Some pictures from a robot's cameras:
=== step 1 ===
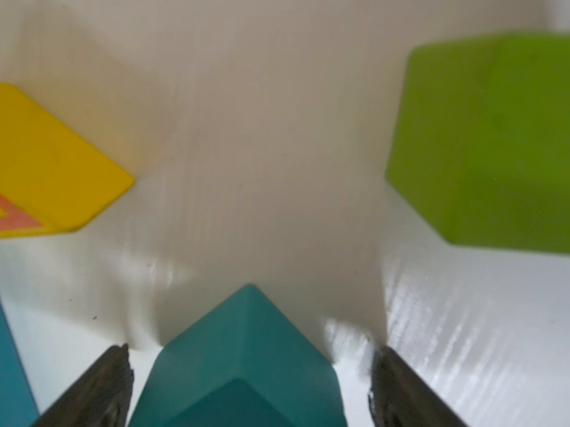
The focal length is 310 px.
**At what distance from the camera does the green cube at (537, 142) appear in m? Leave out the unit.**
0.047

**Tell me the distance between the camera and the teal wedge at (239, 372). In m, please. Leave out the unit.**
0.069

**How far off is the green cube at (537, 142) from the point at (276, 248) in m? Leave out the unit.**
0.058

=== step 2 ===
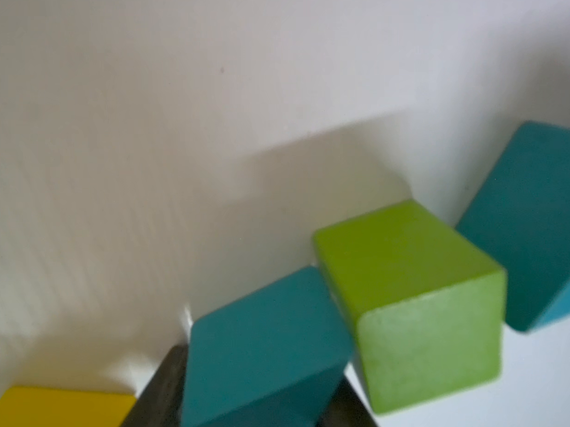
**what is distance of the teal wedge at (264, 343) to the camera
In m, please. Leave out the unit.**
0.076

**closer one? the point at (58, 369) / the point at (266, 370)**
point at (266, 370)

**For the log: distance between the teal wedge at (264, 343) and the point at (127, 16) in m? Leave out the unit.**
0.074

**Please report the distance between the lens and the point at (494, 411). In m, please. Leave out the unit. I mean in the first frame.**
0.112

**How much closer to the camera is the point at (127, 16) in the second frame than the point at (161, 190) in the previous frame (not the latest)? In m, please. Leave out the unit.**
0.022

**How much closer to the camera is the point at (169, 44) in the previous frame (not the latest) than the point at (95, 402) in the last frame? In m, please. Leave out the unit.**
0.029

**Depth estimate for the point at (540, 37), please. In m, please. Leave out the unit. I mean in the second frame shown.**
0.075

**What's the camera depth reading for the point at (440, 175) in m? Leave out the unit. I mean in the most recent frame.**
0.089

